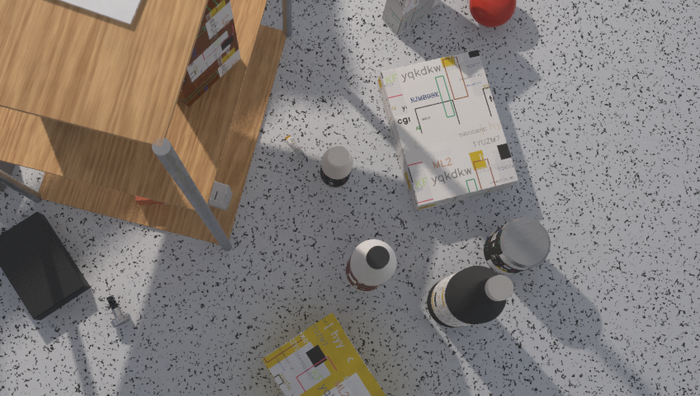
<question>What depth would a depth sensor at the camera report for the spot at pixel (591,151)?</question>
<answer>Around 128.1 cm.</answer>
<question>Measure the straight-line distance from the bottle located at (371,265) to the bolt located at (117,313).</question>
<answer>It comes to 40.3 cm.</answer>
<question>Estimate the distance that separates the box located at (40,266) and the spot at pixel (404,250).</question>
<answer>Roughly 54.6 cm.</answer>
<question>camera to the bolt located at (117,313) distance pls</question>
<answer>The depth is 116.2 cm.</answer>
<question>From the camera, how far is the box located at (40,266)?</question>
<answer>Looks like 115.2 cm.</answer>
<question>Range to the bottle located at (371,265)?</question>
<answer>Somewhere near 102.7 cm.</answer>
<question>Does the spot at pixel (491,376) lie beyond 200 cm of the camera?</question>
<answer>Nope.</answer>
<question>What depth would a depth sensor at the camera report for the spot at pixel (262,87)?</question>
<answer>It's 125.7 cm away.</answer>
